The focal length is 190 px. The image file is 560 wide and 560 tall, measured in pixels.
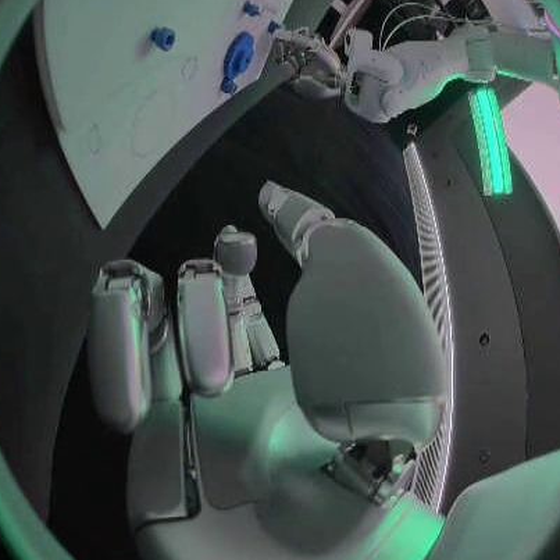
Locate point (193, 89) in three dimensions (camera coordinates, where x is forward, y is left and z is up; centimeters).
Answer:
(16.9, 10.7, 18.3)

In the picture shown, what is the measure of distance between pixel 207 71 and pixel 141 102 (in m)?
0.107

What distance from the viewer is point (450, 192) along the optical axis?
4.697ft

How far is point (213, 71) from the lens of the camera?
17.6 centimetres

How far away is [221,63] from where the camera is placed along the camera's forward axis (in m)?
0.179

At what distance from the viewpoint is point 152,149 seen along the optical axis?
16.9 cm

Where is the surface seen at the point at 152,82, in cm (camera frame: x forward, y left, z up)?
(10.3, 11.2, 13.2)

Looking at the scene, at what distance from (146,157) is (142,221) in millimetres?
108

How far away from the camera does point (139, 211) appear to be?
225 mm

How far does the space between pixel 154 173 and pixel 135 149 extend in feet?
0.260

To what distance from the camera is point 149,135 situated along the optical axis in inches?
5.87

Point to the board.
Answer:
[111,66]

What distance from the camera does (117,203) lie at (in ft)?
0.518

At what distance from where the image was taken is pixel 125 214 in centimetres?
19.2
